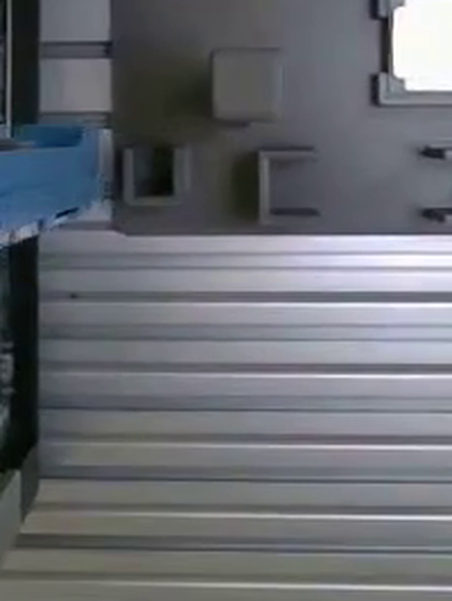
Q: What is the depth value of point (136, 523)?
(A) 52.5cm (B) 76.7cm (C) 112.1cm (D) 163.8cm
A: A
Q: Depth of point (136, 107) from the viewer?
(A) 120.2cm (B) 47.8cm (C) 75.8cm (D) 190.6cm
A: B
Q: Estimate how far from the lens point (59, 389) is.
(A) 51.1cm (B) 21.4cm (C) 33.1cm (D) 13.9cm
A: A
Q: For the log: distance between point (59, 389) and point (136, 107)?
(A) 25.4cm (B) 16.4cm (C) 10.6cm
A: B
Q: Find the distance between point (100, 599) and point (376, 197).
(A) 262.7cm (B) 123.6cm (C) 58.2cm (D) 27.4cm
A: D
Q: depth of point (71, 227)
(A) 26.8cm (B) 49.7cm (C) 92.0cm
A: B
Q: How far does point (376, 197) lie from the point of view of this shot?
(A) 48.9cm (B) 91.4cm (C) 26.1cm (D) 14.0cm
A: A
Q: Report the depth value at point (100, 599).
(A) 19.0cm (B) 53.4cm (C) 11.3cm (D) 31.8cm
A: B
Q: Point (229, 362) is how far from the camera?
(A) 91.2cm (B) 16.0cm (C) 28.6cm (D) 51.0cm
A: D
